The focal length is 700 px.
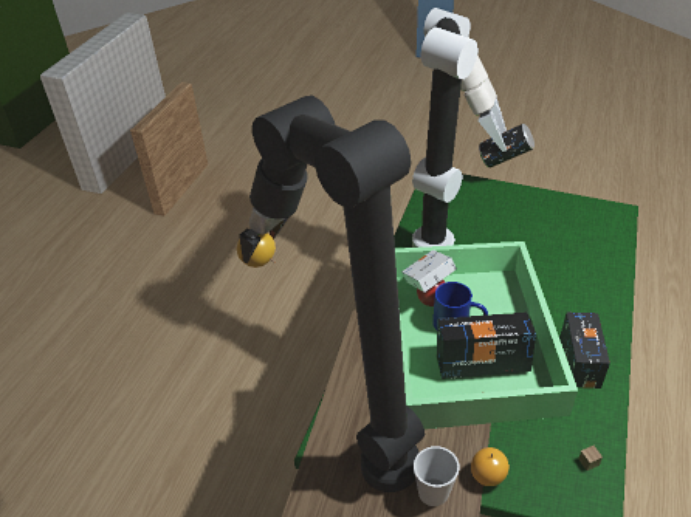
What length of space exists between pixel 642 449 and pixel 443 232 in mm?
893

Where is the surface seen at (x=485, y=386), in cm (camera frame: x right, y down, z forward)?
(26.2, 23.8, 127.6)

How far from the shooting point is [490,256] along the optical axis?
1.475m

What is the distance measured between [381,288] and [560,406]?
512mm

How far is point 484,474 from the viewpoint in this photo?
1095mm

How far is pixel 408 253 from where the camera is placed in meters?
1.457

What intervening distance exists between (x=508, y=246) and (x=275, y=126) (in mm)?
727

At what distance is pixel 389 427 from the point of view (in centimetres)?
104.7

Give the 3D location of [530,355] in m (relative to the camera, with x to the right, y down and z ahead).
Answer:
(0.343, 0.179, 1.261)

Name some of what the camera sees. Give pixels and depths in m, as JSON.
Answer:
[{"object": "box", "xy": [584, 349], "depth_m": 1.240}, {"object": "can", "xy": [513, 146], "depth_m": 1.636}]

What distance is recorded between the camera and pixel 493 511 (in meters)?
1.104

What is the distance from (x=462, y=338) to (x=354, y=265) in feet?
1.420

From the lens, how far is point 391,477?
1.111m

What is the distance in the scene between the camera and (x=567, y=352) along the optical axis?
50.60 inches

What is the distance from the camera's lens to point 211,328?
88.16 inches
